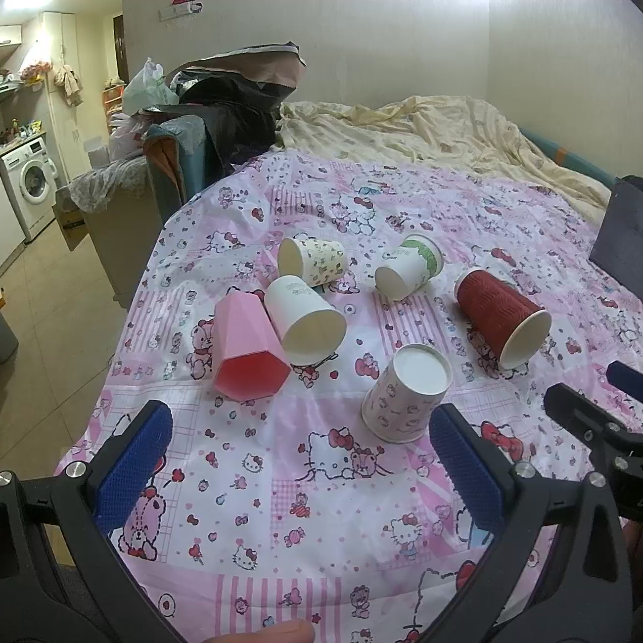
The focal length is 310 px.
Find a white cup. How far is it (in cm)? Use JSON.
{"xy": [409, 266], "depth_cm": 36.3}
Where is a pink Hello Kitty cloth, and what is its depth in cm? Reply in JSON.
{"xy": [274, 510], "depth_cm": 19.6}
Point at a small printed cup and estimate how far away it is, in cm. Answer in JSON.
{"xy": [397, 407], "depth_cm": 22.9}
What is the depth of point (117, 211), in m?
0.676
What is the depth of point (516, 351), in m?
0.292
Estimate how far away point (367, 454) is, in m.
0.244
